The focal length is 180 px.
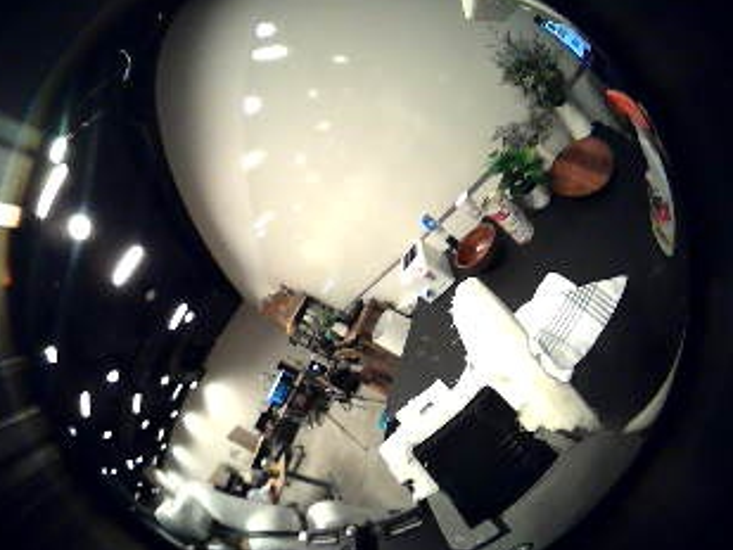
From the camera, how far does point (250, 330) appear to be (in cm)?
519.1

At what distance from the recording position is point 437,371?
0.54 metres

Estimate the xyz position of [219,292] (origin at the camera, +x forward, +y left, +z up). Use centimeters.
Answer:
(424.6, 424.2, -51.9)

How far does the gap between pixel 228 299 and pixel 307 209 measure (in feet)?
17.93

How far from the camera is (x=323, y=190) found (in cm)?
101.6

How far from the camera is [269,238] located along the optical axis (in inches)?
67.36

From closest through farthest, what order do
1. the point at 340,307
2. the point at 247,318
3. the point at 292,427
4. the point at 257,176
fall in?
1. the point at 257,176
2. the point at 340,307
3. the point at 292,427
4. the point at 247,318

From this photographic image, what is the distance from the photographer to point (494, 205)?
16.73 inches

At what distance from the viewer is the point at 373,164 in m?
0.79

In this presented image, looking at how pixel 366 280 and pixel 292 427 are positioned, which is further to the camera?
pixel 292 427

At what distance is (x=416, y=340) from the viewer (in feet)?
2.50

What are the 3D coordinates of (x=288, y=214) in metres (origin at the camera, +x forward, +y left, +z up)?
(1.314, 0.618, 0.481)

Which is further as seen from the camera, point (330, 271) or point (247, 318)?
point (247, 318)

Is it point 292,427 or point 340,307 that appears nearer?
point 340,307

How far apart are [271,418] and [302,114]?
6.10m

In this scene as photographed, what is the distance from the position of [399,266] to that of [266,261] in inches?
70.43

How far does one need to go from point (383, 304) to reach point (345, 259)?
0.59 metres

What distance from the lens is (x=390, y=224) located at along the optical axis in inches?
40.21

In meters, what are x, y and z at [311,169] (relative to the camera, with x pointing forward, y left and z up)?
(0.922, 0.312, 0.612)

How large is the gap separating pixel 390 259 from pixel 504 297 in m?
0.85

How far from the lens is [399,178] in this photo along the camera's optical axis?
79.4 cm

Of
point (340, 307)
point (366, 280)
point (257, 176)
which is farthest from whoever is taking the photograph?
point (340, 307)

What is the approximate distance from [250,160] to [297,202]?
0.50 meters
